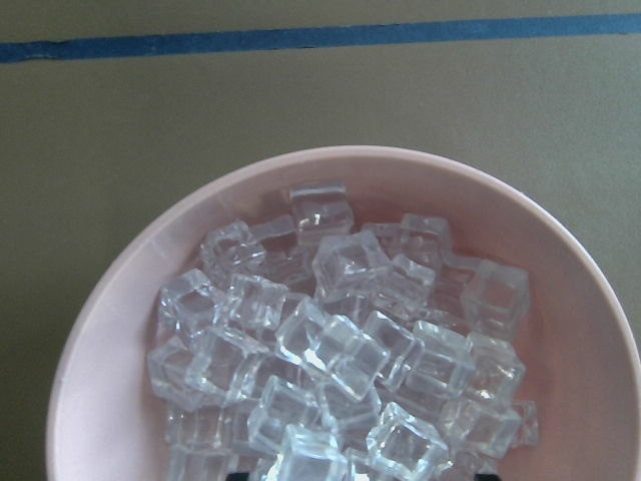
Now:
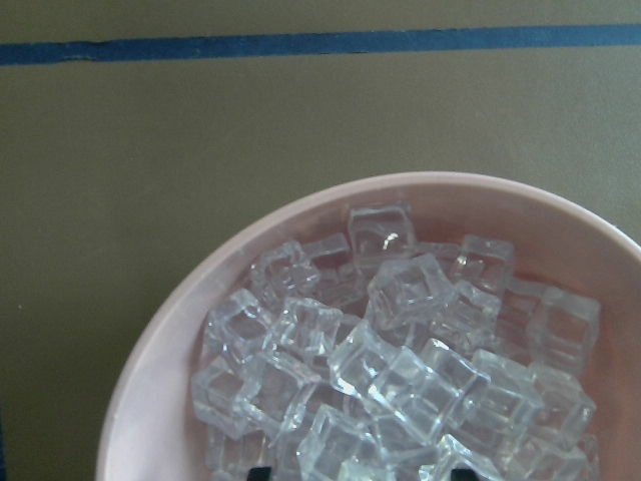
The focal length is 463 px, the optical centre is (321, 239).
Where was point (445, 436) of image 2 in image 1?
[389, 404]
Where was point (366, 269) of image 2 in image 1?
[309, 246]
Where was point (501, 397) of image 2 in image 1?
[436, 362]
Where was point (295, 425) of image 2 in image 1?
[245, 395]
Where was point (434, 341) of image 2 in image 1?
[375, 312]
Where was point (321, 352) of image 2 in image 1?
[266, 324]
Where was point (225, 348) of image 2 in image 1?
[178, 325]
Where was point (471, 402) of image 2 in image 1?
[408, 367]
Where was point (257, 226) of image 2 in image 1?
[192, 200]
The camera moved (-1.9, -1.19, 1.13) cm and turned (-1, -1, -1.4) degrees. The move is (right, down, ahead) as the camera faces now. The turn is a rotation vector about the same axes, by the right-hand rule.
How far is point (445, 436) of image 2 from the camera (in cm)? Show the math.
In image 1: (389, 404)
Lens distortion: small
Corrected for the turn = (389, 404) rotated by (1, 1, 1.4) degrees = (393, 397)
Disparity in x = 393 - 445 = -52 px
Pixels from centre = 393 - 321 = 72 px
Depth = (focal length * move right - pixels from centre * move ahead) / disparity = (463 * (-1.9) - 72 * 1.13) / (-52) = (-879.7 - 81.36) / (-52) = -961.06 / (-52) = 18.5 cm
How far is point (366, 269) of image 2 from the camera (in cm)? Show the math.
In image 1: (309, 246)
Lens distortion: small
Corrected for the turn = (309, 246) rotated by (1, 1, 1.4) degrees = (317, 238)
Disparity in x = 317 - 366 = -49 px
Pixels from centre = 317 - 321 = -4 px
Depth = (focal length * move right - pixels from centre * move ahead) / disparity = (463 * (-1.9) - (-4) * 1.13) / (-49) = (-879.7 - (-4.52)) / (-49) = -875.18 / (-49) = 17.9 cm
